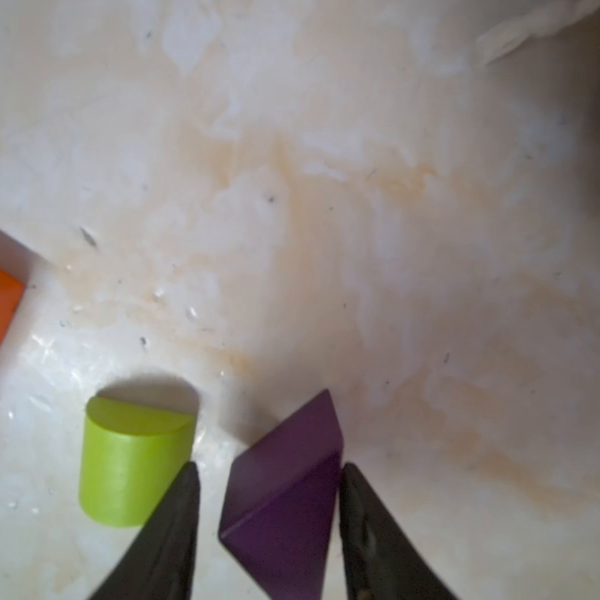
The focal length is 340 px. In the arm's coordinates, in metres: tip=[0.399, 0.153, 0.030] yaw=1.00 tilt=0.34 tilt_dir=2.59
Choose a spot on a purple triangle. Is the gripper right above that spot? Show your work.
Purple triangle: at (283, 476)
Spot straight below the gripper: (261, 489)
Gap right in the image ≈ 0.006 m
Gap up in the image ≈ 0.006 m
Image right, in the arm's axes = (cos(yaw), sin(yaw)) = (cos(1.00), sin(1.00)) = (0.540, 0.841)
Image up, in the arm's axes = (-sin(yaw), cos(yaw)) = (-0.841, 0.540)
Move = gap right × image right + gap up × image up = 0.006 × (0.540, 0.841) + 0.006 × (-0.841, 0.540) = (-0.002, 0.008) m
Goal = tip + move = (0.399, 0.153) + (-0.002, 0.008) = (0.397, 0.161) m
Distance to move = √((-0.002)² + 0.008²) = 0.008 m
Lined up (within 0.02 m)? 0.008 < 0.02, so yes
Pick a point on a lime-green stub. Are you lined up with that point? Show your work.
Lime-green stub: at (137, 440)
Spot straight below the gripper: (261, 489)
Gap right in the image ≈ -0.038 m
Gap up in the image ≈ 0.010 m
Image right, in the arm's axes = (cos(yaw), sin(yaw)) = (cos(1.00), sin(1.00)) = (0.540, 0.841)
Image up, in the arm's axes = (-sin(yaw), cos(yaw)) = (-0.841, 0.540)
Move = gap right × image right + gap up × image up = -0.038 × (0.540, 0.841) + 0.010 × (-0.841, 0.540) = (-0.029, -0.027) m
Goal = tip + move = (0.399, 0.153) + (-0.029, -0.027) = (0.370, 0.126) m
Distance to move = √((-0.029)² + (-0.027)²) = 0.040 m
Lined up (within 0.02 m)? 0.040 ≥ 0.02, so no
